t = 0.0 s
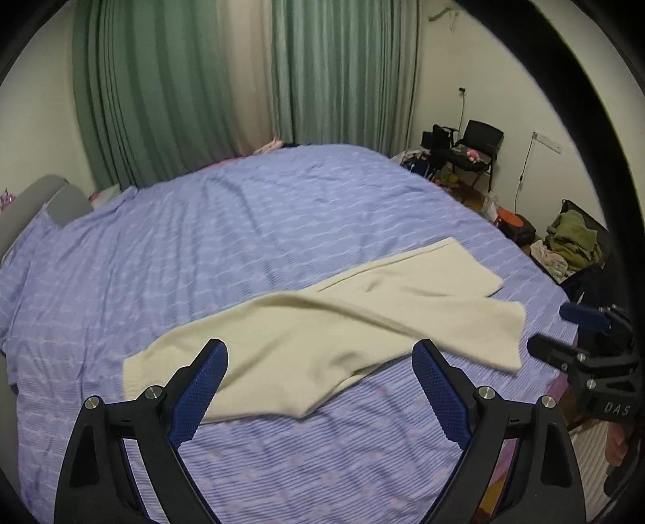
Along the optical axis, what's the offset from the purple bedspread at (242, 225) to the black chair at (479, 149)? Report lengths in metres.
~1.087 m
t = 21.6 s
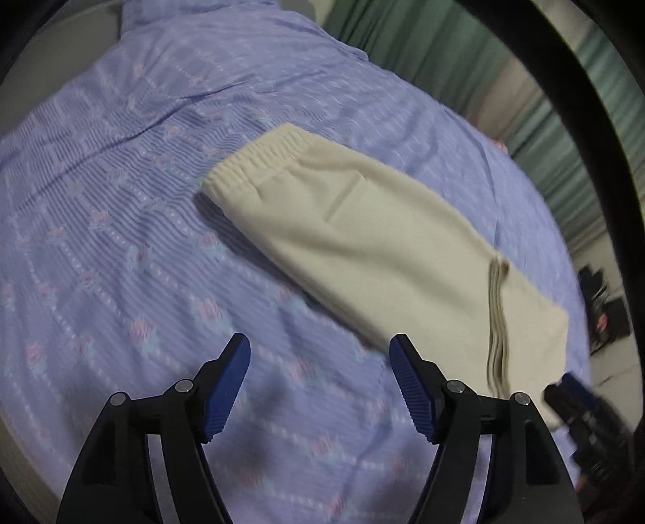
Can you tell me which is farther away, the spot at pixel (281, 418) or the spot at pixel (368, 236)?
the spot at pixel (368, 236)
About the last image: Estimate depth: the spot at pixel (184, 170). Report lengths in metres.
~0.227 m
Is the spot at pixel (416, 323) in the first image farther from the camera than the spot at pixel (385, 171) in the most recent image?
yep
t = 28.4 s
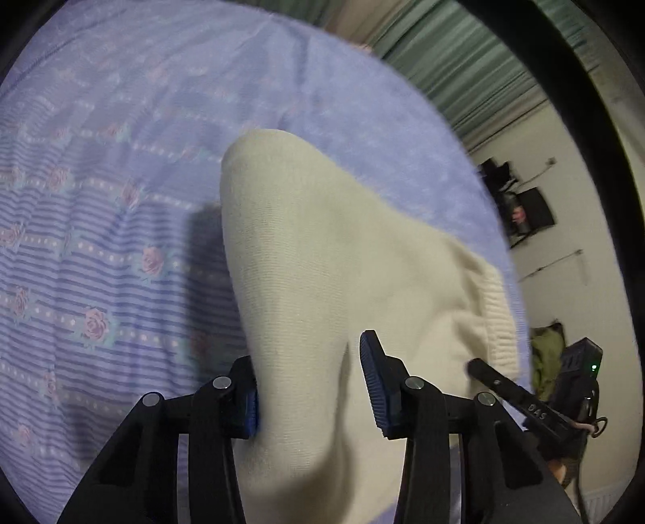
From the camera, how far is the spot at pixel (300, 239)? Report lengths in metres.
~0.113 m
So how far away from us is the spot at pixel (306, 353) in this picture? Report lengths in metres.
~0.098 m
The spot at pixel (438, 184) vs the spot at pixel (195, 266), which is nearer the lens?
the spot at pixel (195, 266)
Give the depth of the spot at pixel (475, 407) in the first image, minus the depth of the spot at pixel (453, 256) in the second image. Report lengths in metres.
-0.214 m
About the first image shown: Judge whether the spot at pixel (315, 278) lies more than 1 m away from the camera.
nope
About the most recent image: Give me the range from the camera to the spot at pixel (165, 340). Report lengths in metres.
~0.123 m
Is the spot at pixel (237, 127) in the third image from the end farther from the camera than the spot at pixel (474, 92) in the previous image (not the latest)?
yep
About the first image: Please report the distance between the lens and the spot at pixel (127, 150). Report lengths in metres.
~1.379 m
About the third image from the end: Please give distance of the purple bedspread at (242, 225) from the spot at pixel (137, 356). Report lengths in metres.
~0.486 m
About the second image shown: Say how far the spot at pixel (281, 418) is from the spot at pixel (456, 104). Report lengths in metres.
~2.223 m
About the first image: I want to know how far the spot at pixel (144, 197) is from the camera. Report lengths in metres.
~1.022 m
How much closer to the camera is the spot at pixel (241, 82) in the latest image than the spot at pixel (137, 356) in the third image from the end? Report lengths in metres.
0.149 m
